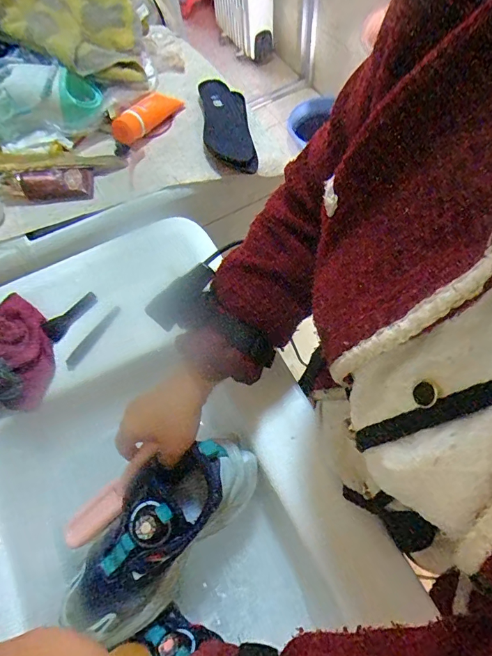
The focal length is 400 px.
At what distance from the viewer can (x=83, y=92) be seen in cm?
60.7

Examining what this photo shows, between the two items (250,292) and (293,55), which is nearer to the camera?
(250,292)

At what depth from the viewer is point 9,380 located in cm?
46.0

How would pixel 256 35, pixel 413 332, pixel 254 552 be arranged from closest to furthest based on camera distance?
pixel 413 332 → pixel 254 552 → pixel 256 35

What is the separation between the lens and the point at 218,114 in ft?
2.198

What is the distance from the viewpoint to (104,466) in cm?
53.4

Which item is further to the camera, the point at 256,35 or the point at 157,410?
the point at 256,35

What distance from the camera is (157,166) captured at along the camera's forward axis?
59.8 cm

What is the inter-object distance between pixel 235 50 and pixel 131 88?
2.068 meters

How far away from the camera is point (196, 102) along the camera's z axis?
2.277 feet

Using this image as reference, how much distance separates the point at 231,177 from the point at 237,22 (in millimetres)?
2085

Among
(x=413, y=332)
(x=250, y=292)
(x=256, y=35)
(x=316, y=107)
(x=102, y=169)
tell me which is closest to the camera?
(x=413, y=332)

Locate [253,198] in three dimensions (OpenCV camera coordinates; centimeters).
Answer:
(1.2, -21.3, 66.4)

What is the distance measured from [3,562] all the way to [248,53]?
2545mm

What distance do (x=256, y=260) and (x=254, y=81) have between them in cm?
222.8

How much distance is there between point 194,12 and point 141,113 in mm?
2147

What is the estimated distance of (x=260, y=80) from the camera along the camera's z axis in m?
2.204

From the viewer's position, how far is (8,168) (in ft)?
1.845

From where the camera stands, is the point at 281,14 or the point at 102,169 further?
the point at 281,14

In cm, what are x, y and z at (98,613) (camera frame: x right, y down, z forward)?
(-13.8, 26.8, 37.7)

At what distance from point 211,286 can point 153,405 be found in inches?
4.90

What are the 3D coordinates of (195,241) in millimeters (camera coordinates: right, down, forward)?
(-71, -121, 567)

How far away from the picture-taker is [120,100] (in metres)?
0.618
